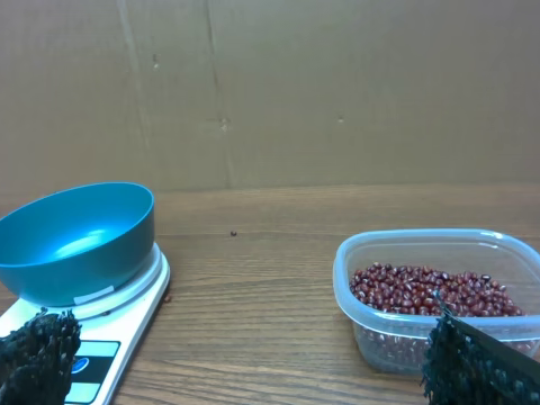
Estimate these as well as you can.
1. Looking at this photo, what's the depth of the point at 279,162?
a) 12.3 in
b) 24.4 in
b
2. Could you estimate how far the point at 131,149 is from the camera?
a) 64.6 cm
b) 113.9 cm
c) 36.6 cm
a
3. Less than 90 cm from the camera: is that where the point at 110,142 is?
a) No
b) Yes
b
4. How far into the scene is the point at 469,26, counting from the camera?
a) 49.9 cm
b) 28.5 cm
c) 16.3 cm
a
